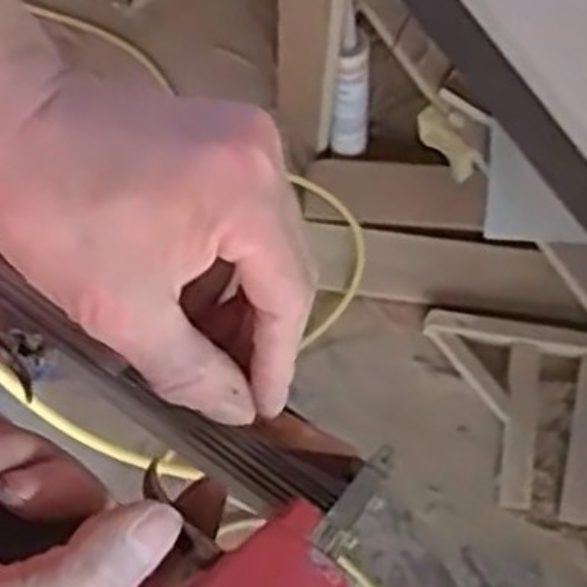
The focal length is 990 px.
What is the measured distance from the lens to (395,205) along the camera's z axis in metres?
1.27

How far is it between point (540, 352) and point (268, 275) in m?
1.00

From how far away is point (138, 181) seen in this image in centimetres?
27.9

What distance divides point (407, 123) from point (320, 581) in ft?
3.67

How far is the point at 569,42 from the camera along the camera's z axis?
52.1cm

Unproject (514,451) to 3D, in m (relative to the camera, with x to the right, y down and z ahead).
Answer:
(0.271, 0.196, 1.225)

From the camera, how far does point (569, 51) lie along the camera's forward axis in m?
0.52

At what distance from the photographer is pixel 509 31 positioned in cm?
52.9

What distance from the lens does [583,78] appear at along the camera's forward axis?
1.699ft

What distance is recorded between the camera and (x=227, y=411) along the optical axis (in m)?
0.33

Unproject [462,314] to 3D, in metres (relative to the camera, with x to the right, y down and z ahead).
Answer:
(0.204, 0.027, 1.219)

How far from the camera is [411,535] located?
3.943 ft

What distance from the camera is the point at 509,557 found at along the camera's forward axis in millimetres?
1195

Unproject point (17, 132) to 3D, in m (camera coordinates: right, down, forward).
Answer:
(-0.079, -0.046, 0.283)

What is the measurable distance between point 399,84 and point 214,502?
1078mm
